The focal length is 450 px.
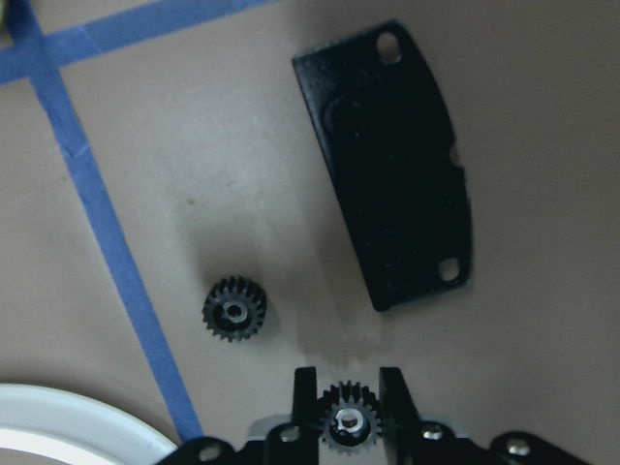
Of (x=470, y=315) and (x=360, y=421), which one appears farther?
(x=470, y=315)

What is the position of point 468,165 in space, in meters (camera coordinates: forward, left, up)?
(0.152, -0.053, 0.023)

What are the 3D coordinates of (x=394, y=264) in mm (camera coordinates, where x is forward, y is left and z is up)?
(152, -28, -10)

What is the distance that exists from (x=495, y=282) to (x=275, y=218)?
0.083 metres

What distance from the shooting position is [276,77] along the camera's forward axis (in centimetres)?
14.4

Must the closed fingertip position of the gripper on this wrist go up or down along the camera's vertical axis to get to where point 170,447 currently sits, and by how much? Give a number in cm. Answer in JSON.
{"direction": "down", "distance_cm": 2.7}

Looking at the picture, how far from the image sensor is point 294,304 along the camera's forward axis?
166 millimetres

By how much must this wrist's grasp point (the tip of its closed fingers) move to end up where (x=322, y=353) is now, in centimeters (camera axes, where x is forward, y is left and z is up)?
(1.1, 0.9, 1.2)

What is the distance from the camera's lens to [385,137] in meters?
0.140

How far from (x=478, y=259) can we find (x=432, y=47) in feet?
0.242

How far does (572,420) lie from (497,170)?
11.0cm

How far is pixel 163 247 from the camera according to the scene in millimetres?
159

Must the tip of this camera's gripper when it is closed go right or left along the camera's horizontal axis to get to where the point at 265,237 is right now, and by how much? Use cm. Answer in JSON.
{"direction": "left", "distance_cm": 2.9}

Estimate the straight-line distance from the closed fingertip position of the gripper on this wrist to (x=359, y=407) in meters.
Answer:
0.017

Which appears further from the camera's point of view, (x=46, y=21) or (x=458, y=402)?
(x=458, y=402)

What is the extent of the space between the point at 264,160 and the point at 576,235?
11.3 centimetres

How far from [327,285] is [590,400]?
0.117 meters

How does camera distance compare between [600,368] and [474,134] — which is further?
[600,368]

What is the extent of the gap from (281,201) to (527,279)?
9.4 cm

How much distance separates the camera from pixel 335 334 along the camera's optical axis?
170mm

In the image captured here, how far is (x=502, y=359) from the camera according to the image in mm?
173

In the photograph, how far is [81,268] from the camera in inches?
6.34

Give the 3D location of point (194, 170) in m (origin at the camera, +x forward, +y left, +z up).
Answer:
(0.152, 0.040, 0.022)

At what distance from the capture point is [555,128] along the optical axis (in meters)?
0.149

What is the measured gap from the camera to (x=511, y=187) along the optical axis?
155mm
